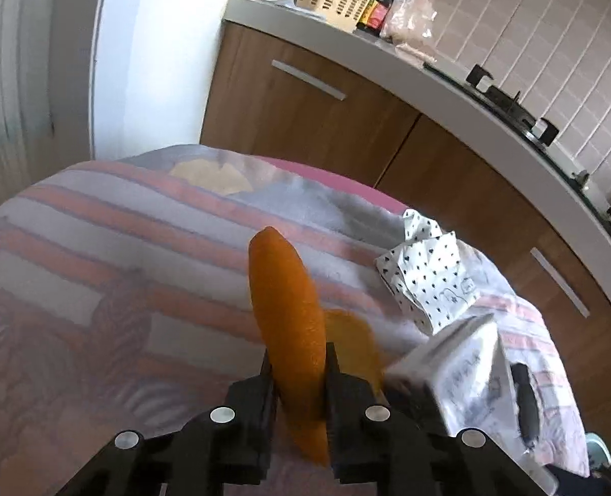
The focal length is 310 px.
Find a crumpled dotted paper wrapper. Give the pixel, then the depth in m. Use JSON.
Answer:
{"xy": [429, 272], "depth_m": 0.198}

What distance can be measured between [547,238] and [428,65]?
0.997 feet

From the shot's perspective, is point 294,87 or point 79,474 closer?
point 79,474

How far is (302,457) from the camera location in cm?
11.3

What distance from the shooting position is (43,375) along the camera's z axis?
8.8cm

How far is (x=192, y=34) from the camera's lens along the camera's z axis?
428mm

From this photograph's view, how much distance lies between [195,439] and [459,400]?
10.4 cm

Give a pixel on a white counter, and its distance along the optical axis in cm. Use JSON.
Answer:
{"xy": [404, 59], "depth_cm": 34.0}

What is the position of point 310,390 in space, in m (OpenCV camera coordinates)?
(0.002, 0.045, 0.091)

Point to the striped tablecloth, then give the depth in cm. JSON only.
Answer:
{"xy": [99, 247], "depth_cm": 13.5}

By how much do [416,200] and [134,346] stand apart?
1.327ft

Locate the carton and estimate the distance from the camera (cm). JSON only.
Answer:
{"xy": [454, 364], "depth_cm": 11.0}

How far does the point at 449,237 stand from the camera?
0.691 ft

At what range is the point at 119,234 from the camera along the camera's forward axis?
14.5 centimetres

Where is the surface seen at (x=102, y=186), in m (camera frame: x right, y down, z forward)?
(-0.121, -0.040, 0.158)

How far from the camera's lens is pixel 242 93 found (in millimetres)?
522

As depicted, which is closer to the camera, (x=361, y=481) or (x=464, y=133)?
(x=361, y=481)

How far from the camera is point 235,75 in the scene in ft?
1.677

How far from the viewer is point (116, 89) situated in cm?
39.0

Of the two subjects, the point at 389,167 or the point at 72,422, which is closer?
the point at 72,422
